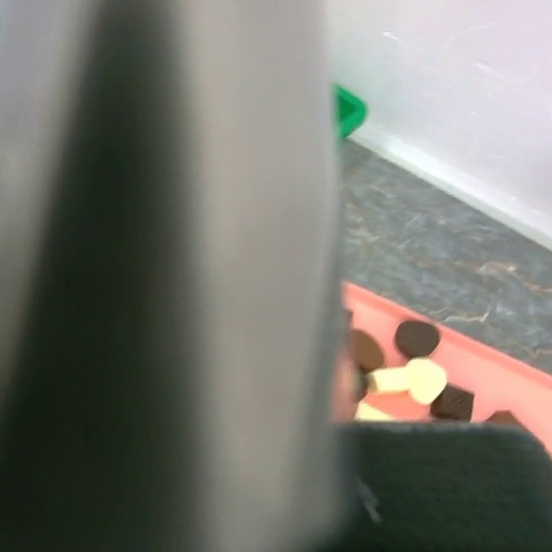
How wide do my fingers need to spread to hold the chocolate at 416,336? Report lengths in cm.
3.5 centimetres.
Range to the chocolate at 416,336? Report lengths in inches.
14.0 inches.
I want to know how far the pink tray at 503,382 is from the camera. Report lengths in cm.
35.4 centimetres.
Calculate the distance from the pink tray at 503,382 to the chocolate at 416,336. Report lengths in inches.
3.1 inches.
